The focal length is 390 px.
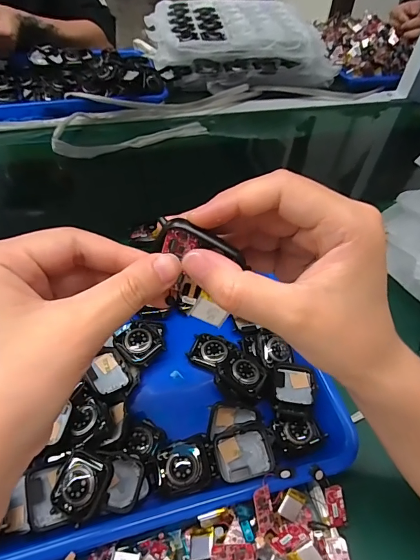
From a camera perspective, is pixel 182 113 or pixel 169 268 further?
pixel 182 113

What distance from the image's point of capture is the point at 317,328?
168 mm

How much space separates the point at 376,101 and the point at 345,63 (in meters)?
0.11

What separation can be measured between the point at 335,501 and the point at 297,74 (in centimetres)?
73.4

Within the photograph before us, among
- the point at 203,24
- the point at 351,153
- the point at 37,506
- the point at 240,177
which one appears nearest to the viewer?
the point at 37,506

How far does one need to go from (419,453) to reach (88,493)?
0.697 ft

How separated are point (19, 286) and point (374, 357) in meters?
0.16

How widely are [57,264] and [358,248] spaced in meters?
0.13

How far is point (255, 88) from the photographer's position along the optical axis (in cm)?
75.9

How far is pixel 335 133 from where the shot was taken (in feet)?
5.28

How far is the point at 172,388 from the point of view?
0.34 meters

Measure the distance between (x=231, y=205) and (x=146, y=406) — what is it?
222 millimetres

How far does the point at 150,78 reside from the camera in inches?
27.65

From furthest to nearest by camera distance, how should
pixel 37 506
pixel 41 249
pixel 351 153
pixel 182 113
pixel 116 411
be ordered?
pixel 351 153 → pixel 182 113 → pixel 116 411 → pixel 37 506 → pixel 41 249

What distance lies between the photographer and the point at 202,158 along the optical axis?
6.669 feet

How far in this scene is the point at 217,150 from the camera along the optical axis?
2.06 m

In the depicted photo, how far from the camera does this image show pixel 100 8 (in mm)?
909

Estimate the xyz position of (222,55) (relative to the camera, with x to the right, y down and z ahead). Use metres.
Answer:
(0.023, -0.415, 0.728)

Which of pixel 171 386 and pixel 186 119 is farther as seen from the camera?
pixel 186 119

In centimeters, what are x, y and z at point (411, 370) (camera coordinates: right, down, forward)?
(10.1, 4.6, 19.1)

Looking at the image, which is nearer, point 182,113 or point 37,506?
point 37,506

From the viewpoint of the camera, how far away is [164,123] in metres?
0.71

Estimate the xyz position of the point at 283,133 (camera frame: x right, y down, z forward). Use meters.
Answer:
(0.161, -0.321, 0.856)
